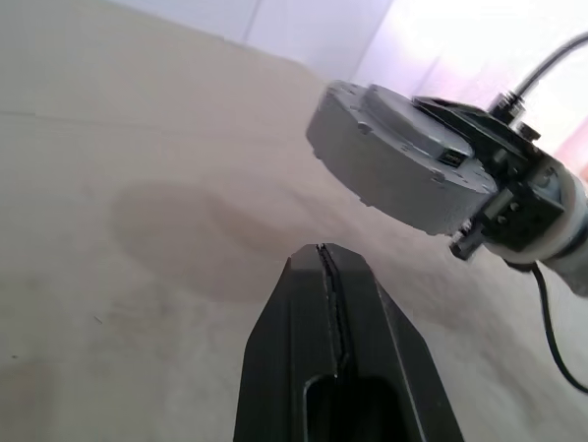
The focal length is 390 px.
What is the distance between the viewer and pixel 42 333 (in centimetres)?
14.4

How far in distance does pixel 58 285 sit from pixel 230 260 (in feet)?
0.295

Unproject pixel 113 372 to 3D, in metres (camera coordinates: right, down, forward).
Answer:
(-0.068, 0.057, 0.144)

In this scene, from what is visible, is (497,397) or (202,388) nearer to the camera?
(202,388)

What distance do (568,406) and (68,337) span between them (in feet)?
1.071

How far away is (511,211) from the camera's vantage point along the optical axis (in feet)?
0.686

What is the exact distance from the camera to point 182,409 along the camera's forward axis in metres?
0.145

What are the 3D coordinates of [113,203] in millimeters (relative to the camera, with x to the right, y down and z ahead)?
(-103, -10, 219)

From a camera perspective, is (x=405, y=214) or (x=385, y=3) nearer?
(x=405, y=214)

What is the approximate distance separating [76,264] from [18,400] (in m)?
0.066

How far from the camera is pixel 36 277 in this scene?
6.33 inches

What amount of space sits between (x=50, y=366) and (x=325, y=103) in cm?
14.7

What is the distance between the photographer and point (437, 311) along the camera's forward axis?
0.973 ft

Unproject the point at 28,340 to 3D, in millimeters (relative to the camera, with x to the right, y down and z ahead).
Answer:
(-98, 44, 139)

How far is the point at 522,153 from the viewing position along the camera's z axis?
20.4cm

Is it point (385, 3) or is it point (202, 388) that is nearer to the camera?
point (202, 388)

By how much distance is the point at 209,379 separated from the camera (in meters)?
0.160

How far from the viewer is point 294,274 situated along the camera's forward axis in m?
0.077

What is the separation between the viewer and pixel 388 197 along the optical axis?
15.1 cm

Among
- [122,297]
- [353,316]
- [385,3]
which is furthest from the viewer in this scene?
[385,3]

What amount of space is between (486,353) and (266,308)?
269mm

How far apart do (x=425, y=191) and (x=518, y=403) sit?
19.6cm

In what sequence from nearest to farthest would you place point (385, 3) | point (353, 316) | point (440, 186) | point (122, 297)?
1. point (353, 316)
2. point (440, 186)
3. point (122, 297)
4. point (385, 3)
